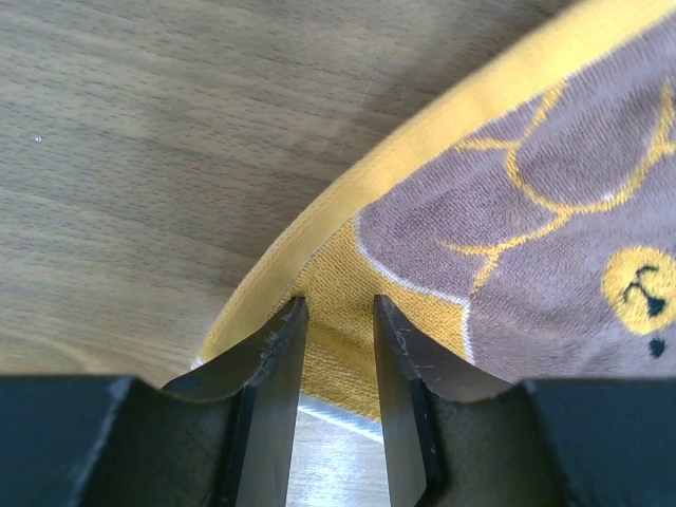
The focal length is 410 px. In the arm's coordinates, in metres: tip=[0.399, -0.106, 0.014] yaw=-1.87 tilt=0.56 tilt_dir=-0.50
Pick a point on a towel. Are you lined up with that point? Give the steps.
Towel: pixel (528, 189)
Spot straight below the gripper: (329, 301)
Gap right in the image ≈ 0.071 m
Gap up in the image ≈ 0.041 m
Image right, in the arm's axes = (cos(yaw), sin(yaw)) = (cos(-1.87), sin(-1.87)) = (-0.295, -0.956)
Image up, in the arm's axes = (-sin(yaw), cos(yaw)) = (0.956, -0.295)
Move = gap right × image right + gap up × image up = 0.071 × (-0.295, -0.956) + 0.041 × (0.956, -0.295) = (0.018, -0.080) m
Target = tip + move = (0.399, -0.106) + (0.018, -0.080) = (0.417, -0.186) m
Distance to move = √(0.018² + (-0.080)²) = 0.082 m
Lined up (within 0.02 m)? 0.082 ≥ 0.02, so no
